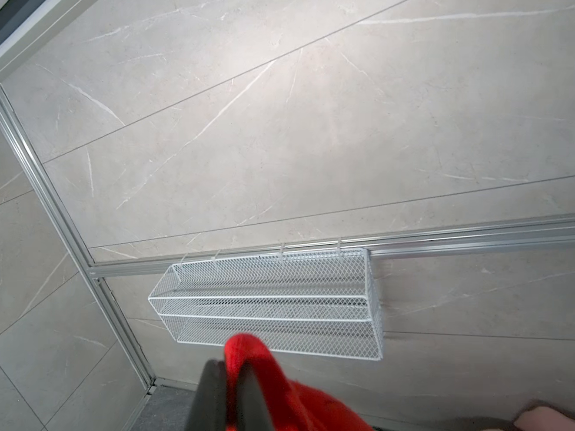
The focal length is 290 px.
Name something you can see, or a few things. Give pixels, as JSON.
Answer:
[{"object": "white wire basket", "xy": [271, 303]}]

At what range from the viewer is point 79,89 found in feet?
1.776

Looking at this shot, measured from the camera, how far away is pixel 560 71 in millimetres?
394

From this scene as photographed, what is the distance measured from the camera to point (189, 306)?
2.003 ft

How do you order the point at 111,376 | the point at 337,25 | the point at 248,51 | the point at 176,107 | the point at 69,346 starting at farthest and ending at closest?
1. the point at 111,376
2. the point at 69,346
3. the point at 176,107
4. the point at 248,51
5. the point at 337,25

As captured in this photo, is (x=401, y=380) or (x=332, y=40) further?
(x=401, y=380)

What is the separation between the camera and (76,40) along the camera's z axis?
498 millimetres

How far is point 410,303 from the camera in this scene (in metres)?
0.581

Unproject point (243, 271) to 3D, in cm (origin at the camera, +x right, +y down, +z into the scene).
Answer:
(-9.7, 11.0, 60.4)

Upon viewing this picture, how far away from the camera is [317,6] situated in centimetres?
40.6

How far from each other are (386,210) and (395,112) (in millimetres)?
145

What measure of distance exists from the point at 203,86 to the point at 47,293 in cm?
67.3

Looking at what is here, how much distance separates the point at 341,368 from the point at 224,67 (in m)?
0.633

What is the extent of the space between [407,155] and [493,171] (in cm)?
10.5

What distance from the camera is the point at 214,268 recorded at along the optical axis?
632 mm

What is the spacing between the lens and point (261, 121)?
488mm

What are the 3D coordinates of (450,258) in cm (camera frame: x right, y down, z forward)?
(24.8, 6.4, 52.8)

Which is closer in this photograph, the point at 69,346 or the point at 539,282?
the point at 539,282
